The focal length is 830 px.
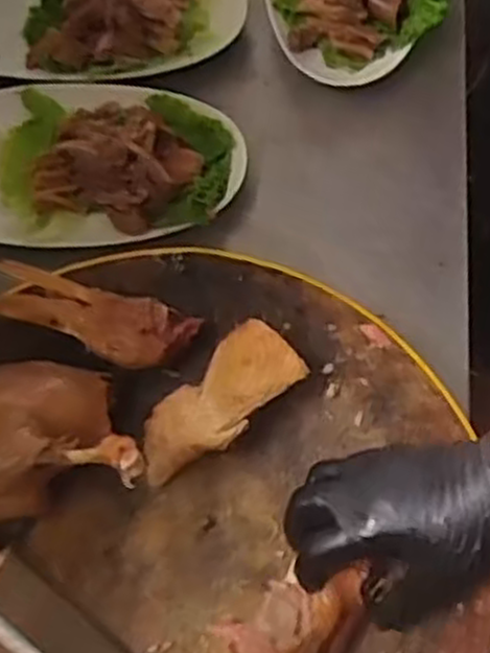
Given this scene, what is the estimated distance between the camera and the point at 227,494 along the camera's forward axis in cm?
58.7

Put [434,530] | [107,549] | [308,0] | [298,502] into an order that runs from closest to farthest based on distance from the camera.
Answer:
1. [434,530]
2. [298,502]
3. [107,549]
4. [308,0]

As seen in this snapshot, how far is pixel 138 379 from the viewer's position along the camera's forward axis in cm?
61.7

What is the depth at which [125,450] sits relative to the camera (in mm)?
506

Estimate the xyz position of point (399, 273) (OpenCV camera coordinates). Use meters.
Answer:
(0.137, -0.047, 0.734)

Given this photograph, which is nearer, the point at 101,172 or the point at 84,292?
the point at 84,292

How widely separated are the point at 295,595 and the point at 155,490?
0.422 feet

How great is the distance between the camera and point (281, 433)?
596 mm

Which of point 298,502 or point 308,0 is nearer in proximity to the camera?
point 298,502

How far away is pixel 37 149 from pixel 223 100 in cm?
17.6

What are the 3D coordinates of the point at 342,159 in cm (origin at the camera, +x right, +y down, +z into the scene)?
(8.8, -15.1, 76.1)

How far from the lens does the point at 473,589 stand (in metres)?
0.545

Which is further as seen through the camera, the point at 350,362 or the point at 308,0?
the point at 308,0

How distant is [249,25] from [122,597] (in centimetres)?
55.2

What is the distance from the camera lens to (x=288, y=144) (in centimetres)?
75.8

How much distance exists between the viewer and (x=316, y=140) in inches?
29.99

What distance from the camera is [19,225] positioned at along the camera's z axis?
75.1 centimetres

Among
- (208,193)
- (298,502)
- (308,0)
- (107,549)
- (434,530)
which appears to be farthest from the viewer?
(308,0)

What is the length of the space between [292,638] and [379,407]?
180 millimetres

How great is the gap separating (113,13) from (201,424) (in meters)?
0.432

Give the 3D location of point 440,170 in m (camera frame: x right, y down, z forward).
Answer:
(0.181, -0.144, 0.772)

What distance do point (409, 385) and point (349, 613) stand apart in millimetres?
172

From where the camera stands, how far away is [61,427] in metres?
0.555
